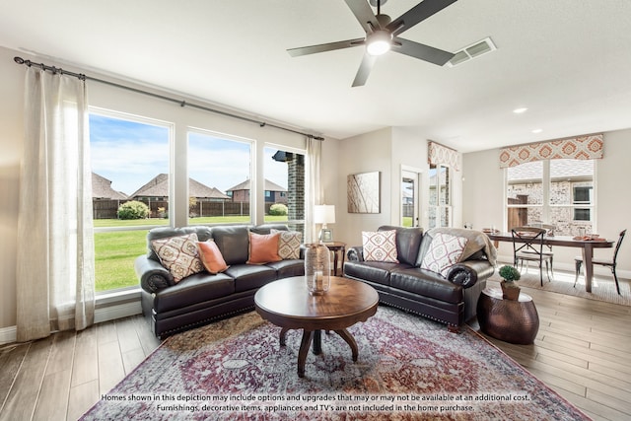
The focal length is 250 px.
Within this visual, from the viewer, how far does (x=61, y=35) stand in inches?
86.1

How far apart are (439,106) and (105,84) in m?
4.24

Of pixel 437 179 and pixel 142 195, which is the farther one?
pixel 437 179

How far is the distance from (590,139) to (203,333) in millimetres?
7241

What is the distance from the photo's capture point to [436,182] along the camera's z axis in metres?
5.59

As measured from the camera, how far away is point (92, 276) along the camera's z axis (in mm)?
2637

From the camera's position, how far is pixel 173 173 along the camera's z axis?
338cm

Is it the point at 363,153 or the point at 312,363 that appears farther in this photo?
the point at 363,153

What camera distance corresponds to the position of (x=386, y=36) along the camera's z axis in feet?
5.25

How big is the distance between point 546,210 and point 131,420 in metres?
7.27

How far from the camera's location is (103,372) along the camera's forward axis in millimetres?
1902

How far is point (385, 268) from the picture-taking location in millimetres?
3104

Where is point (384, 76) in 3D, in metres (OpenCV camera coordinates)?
(0.77, -1.50, 2.79)

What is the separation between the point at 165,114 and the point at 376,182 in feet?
11.4

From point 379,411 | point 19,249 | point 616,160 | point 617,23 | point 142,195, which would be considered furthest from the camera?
point 616,160

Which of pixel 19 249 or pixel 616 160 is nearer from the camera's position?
pixel 19 249

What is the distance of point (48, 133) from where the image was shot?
2.46 meters

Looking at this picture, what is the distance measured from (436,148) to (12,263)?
653cm

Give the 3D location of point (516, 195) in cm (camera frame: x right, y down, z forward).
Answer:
(465, -34, 578)

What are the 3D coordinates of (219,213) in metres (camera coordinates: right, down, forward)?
(-1.50, 0.05, 3.89)

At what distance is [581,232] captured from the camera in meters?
5.01

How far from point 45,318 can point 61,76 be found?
94.3 inches

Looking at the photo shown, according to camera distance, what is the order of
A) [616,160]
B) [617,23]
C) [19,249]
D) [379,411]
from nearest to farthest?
[379,411], [617,23], [19,249], [616,160]
